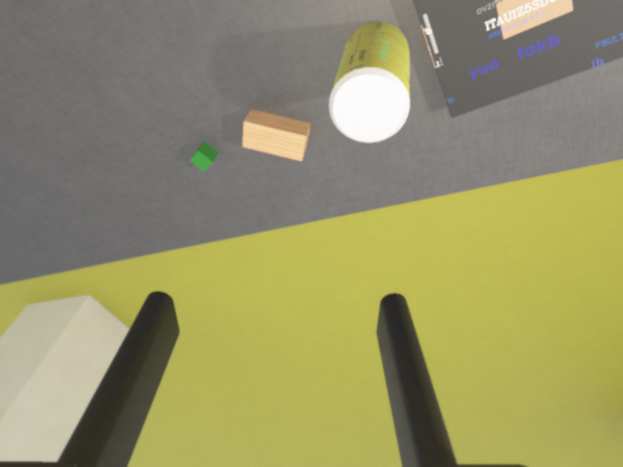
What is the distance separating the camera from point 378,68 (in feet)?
1.019

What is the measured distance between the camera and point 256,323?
2.185m

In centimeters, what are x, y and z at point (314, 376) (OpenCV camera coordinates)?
(2.1, 88.4, 249.2)

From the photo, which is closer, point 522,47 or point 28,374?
point 522,47

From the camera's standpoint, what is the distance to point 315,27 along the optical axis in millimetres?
409

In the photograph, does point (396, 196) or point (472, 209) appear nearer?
point (396, 196)

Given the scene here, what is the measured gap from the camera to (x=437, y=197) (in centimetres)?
141.2

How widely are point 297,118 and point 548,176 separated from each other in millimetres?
1112

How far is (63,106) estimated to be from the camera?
529mm

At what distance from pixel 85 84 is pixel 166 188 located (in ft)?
0.552

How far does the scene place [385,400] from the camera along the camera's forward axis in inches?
100.66

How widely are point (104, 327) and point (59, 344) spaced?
0.896ft

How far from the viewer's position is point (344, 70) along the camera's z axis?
0.331m

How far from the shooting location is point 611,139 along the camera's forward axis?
43.7 cm

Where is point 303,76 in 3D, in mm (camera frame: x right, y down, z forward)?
(-9, -175, 447)

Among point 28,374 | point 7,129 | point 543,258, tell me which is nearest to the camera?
point 7,129

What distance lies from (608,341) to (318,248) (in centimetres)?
136.4
